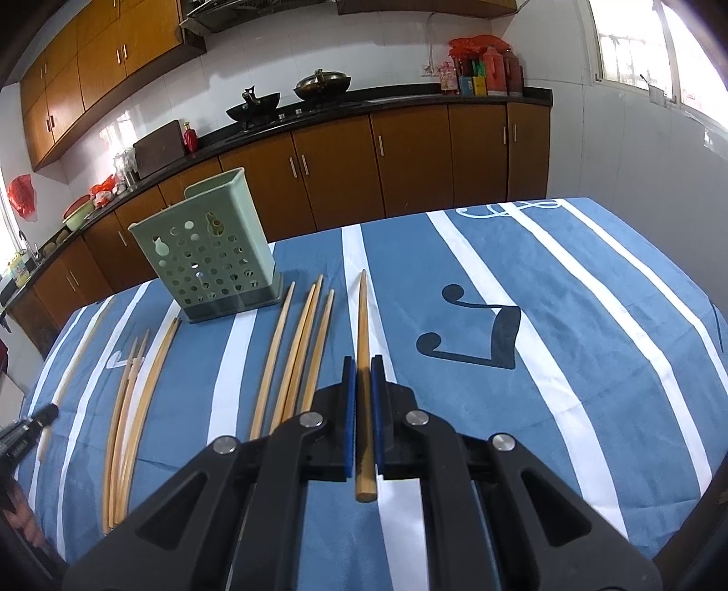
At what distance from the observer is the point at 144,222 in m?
0.199

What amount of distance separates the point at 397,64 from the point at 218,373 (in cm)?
198.0

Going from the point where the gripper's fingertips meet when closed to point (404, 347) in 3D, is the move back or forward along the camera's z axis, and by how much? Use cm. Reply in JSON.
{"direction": "forward", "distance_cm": 9.5}

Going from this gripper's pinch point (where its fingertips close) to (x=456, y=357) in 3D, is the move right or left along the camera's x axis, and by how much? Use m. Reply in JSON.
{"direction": "right", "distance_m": 0.072}

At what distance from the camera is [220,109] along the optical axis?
1.330 meters

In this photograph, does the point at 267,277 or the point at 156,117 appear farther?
the point at 156,117

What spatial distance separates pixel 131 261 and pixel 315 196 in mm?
1217

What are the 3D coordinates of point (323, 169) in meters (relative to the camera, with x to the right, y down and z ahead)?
(-0.189, -0.611, 1.246)

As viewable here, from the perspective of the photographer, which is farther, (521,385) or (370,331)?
(370,331)

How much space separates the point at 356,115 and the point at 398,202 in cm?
52.4

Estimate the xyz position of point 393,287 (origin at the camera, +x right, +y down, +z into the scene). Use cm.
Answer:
(3.1, -0.9, 28.6)

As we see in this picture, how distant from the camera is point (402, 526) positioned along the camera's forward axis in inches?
4.75

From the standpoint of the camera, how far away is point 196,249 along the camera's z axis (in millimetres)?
236

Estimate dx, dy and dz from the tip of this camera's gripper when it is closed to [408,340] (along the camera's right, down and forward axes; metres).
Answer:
(0.037, 0.000, 0.100)

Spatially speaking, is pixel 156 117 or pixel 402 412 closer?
pixel 402 412

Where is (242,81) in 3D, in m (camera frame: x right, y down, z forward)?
(-0.756, -1.352, 1.250)

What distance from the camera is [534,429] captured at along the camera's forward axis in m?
0.148

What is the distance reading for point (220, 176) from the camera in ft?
0.790

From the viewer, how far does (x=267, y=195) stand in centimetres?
126.9

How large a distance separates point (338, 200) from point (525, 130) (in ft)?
3.902

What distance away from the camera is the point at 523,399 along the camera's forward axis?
16.7 centimetres

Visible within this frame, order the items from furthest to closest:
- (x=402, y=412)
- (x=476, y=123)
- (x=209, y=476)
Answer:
(x=476, y=123), (x=402, y=412), (x=209, y=476)

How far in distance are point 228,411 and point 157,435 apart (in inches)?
3.32

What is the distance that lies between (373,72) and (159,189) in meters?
1.455

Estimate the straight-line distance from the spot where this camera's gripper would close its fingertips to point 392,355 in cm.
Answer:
9.5

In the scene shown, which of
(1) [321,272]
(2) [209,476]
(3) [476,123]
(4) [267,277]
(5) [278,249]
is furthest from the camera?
(3) [476,123]

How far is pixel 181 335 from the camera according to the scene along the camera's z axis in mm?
281
